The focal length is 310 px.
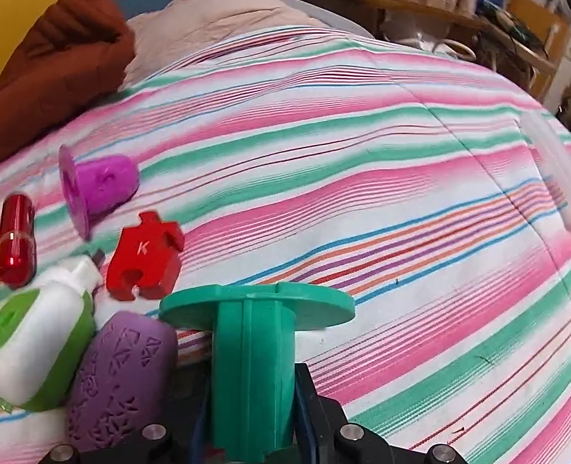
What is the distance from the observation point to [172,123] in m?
0.218

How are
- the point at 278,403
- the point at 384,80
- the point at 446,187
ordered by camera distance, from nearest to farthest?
the point at 278,403 → the point at 446,187 → the point at 384,80

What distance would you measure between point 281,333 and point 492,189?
19.9cm

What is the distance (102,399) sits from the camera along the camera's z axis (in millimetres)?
86

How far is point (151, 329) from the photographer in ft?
0.345

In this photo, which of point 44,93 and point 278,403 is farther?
point 44,93

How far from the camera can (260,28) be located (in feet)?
1.127

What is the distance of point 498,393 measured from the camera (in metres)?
0.111

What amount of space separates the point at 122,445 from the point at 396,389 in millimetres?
108

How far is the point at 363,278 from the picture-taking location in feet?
0.479

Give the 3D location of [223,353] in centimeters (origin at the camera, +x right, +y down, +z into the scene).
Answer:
(-1.9, 3.7, 8.8)

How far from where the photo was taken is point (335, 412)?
82 mm

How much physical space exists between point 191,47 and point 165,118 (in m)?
0.211

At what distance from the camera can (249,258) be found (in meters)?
0.151

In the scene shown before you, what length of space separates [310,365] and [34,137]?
0.310 metres

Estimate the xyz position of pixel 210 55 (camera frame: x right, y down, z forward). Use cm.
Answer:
(-7.7, -20.9, 31.1)

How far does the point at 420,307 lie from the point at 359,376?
0.152ft

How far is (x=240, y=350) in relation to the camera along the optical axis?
88 mm

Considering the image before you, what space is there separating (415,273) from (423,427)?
7.5 cm

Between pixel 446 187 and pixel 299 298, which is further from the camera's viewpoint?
pixel 446 187

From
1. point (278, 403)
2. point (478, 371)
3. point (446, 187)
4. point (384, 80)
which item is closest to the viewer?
point (278, 403)

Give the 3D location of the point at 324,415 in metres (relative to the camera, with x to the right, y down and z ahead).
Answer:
(0.013, 0.053, 0.079)

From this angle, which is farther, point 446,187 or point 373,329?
point 446,187
